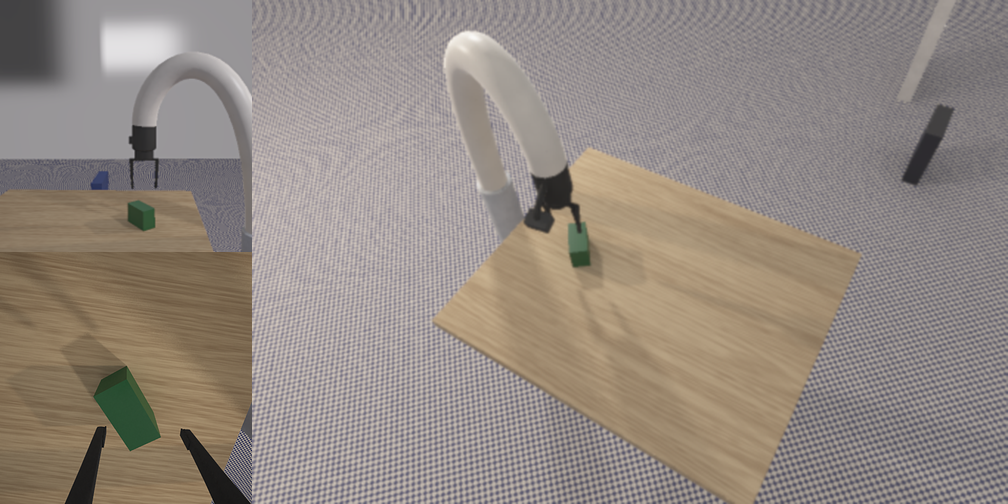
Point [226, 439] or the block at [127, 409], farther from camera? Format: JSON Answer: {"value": "point [226, 439]"}
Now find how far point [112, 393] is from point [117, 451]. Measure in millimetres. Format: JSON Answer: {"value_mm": 143}
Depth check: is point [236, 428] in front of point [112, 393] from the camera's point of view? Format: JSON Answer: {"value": false}
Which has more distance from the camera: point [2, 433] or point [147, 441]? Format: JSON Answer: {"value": "point [2, 433]"}
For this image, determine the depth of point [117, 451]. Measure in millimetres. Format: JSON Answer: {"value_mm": 278}
